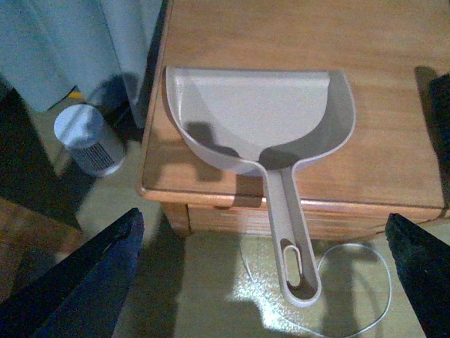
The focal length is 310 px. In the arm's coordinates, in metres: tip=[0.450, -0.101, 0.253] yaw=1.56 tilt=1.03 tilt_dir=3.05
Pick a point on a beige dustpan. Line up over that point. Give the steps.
Beige dustpan: pixel (253, 118)
Where the gripper would land: (190, 310)
Error right in the image: about 0.045 m
Error up in the image: about 0.203 m
Image right, in the arm's axes = (cos(yaw), sin(yaw)) = (cos(1.56), sin(1.56)) = (0.011, 1.000)
Image up, in the arm's axes = (-sin(yaw), cos(yaw)) = (-1.000, 0.011)
Move = error right * image right + error up * image up = 0.045 * (0.011, 1.000) + 0.203 * (-1.000, 0.011) = (-0.203, 0.047) m
Target = tip + move = (0.450, -0.101) + (-0.203, 0.047) = (0.247, -0.054) m
Distance to move = sqrt((-0.203)^2 + 0.047^2) = 0.208 m
Lined up to begin with (within 0.02 m)? 0.208 >= 0.02, so no
